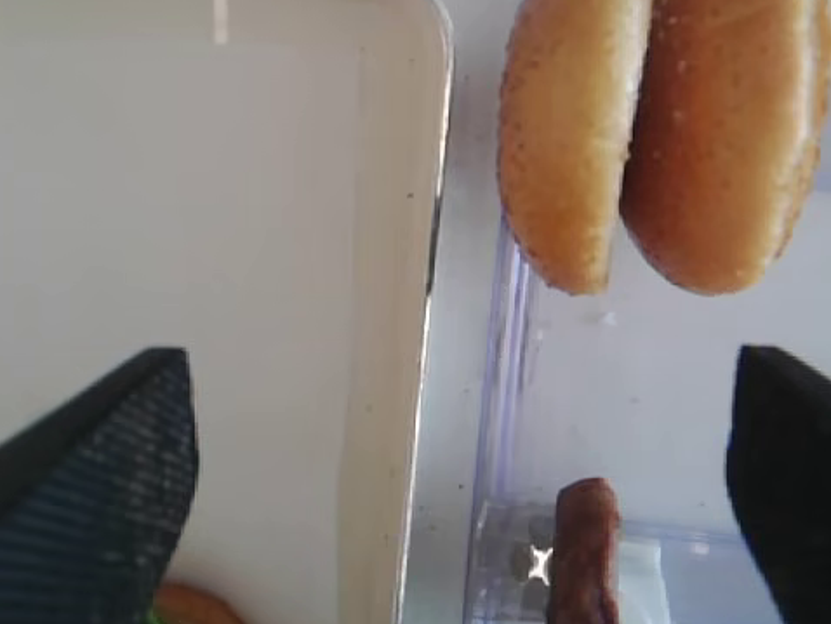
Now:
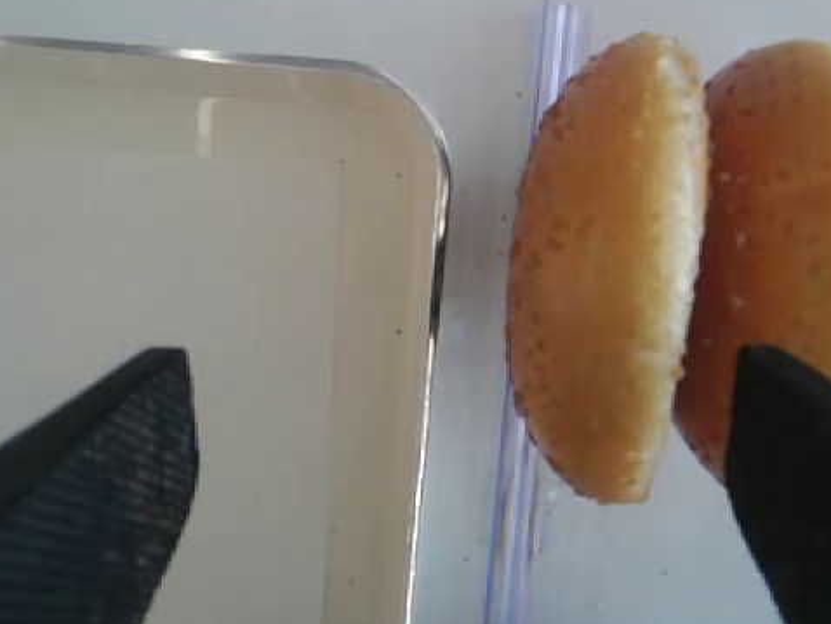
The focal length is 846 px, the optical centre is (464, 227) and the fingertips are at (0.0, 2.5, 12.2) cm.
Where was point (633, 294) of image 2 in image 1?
[591, 93]
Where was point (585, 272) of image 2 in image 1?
[554, 80]
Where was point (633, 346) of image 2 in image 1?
[591, 134]
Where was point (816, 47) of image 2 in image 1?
out of view
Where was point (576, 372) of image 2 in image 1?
[547, 162]
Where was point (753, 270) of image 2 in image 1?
[690, 87]
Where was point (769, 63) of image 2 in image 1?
out of view
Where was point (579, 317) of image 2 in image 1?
[550, 116]
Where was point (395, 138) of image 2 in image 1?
[407, 24]
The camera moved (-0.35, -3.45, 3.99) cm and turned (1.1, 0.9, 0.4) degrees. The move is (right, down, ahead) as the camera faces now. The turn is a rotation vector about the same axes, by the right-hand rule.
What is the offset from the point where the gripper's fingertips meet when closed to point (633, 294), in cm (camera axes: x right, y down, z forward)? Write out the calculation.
Match in image 1: (591, 93)
Lens distortion: small
With the camera's turn undone = (591, 93) rotated by (-1.1, -0.9, -0.4) degrees = (576, 109)
Parallax in y = 109 - 294 = -185 px
Pixels from centre = 109 - 227 = -118 px
Depth = (focal length * move down - pixels from centre * move ahead) / parallax = (846 * (-3.45) - (-118) * 3.99) / (-185) = (-2918.7 - (-470.82)) / (-185) = -2447.88 / (-185) = 13.2 cm
Right of the camera = (x - centre x) * depth / focal length = (633 - 464) * 13.2 / 846 = 2.6 cm
Down from the camera = (y - centre y) * depth / focal length = (294 - 227) * 13.2 / 846 = 1.0 cm
From the fingertips = (right, down, depth) - fingertips = (2.6, 1.0, 13.2) - (0.0, 2.5, 12.2) = (2.6, -1.5, 1.0) cm
Between the fingers? maybe
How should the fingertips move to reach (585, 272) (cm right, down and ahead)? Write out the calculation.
Match in image 1: (554, 80)
Lens distortion: small
With the camera's turn undone = (554, 80) rotated by (-1.1, -0.9, -0.4) degrees = (539, 96)
Parallax in y = 96 - 272 = -176 px
Pixels from centre = 96 - 227 = -131 px
Depth = (focal length * move down - pixels from centre * move ahead) / parallax = (846 * (-3.45) - (-131) * 3.99) / (-176) = (-2918.7 - (-522.69)) / (-176) = -2396.01 / (-176) = 13.6 cm
Right of the camera = (x - centre x) * depth / focal length = (585 - 464) * 13.6 / 846 = 1.9 cm
Down from the camera = (y - centre y) * depth / focal length = (272 - 227) * 13.6 / 846 = 0.7 cm
From the fingertips = (right, down, depth) - fingertips = (1.9, 0.7, 13.6) - (0.0, 2.5, 12.2) = (1.9, -1.8, 1.4) cm
Between the fingers? no
